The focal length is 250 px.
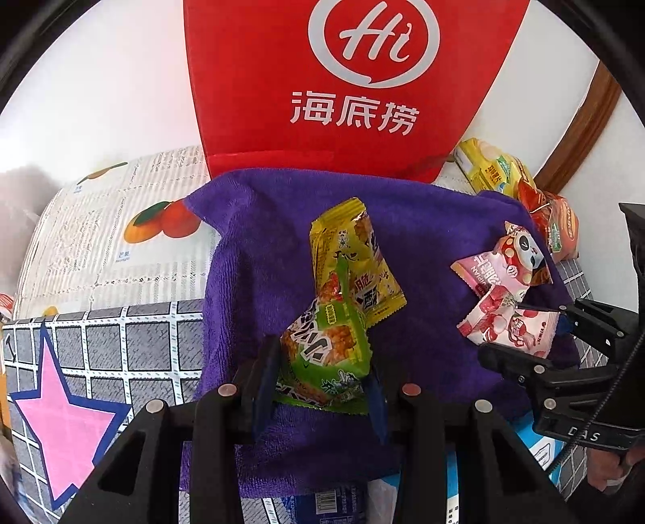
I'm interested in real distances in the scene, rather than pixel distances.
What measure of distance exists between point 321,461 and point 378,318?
99mm

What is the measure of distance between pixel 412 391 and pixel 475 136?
0.424m

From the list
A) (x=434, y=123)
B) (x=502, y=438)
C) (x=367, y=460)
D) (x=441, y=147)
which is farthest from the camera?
(x=441, y=147)

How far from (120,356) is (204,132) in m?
0.171

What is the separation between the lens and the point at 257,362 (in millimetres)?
95

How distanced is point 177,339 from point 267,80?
0.178 m

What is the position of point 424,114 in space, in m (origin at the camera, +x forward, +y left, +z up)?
(0.148, -0.083, 0.129)

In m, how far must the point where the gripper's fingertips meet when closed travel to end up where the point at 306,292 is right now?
0.040

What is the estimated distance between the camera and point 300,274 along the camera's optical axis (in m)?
0.165

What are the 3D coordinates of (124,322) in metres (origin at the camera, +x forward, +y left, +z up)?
(0.139, 0.141, -0.031)

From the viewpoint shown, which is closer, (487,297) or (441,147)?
(487,297)

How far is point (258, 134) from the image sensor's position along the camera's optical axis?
0.510ft

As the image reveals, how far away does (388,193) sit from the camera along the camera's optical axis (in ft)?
0.645

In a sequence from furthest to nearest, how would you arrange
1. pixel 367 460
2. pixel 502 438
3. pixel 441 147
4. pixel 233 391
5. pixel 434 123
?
pixel 441 147
pixel 434 123
pixel 367 460
pixel 233 391
pixel 502 438

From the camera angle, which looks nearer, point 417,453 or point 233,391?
point 417,453

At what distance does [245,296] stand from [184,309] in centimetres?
5.3

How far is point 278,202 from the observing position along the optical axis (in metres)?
0.183

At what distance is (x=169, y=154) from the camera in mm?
230

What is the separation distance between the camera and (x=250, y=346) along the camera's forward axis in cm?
12.9

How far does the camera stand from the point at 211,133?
0.144m

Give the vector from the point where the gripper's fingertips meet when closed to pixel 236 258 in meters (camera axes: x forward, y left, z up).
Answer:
(0.010, 0.048, 0.047)

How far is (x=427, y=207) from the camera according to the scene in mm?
209

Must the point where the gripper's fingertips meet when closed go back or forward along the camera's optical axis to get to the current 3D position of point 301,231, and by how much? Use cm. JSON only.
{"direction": "forward", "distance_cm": 5.6}

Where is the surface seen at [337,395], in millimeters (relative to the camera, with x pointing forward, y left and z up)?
(104, -9, -53)

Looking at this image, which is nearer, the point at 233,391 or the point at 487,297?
the point at 233,391

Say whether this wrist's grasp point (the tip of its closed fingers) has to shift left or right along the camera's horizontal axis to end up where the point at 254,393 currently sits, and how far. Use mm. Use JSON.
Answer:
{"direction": "left", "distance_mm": 21}

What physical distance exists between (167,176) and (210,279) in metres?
0.166
